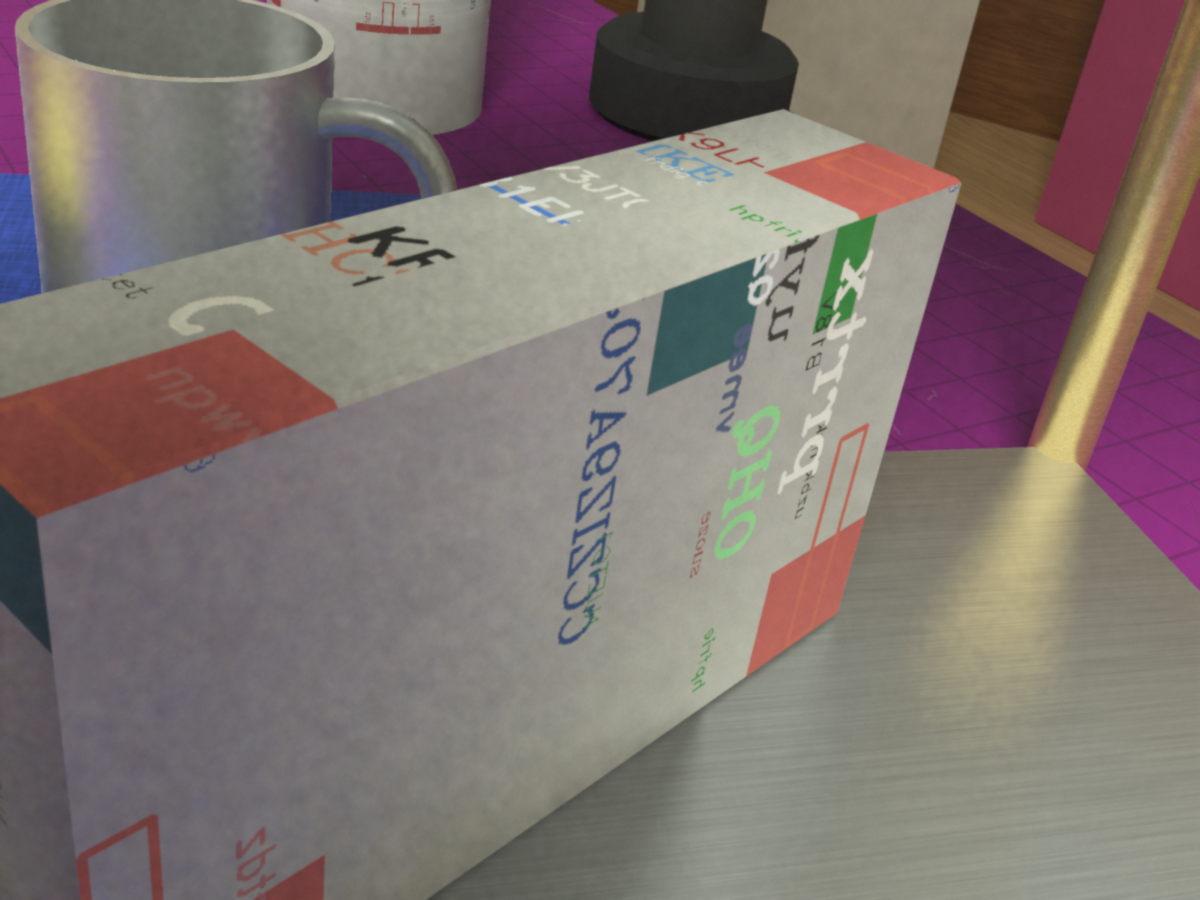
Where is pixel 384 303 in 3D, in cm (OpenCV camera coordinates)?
(-2.6, -1.8, 16.1)

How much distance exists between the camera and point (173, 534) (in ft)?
0.435

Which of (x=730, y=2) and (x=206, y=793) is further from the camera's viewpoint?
(x=730, y=2)

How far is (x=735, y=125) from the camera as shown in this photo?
0.771ft

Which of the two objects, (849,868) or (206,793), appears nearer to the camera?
(206,793)

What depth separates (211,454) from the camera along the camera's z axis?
0.131 m

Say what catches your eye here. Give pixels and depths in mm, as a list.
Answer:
- mug (186, 138): 318 mm

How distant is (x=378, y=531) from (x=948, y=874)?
0.123 meters

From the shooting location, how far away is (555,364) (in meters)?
0.166

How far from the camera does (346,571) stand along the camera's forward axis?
0.508 ft

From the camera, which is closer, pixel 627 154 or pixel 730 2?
pixel 627 154

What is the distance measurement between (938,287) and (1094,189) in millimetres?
1897

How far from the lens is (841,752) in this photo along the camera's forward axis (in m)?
0.244

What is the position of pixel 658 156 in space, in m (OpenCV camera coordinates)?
(0.009, -0.047, 0.217)

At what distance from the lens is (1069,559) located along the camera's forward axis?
1.005 feet

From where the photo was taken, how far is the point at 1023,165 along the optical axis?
101.38 inches

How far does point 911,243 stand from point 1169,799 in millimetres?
113

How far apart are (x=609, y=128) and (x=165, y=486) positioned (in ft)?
1.522
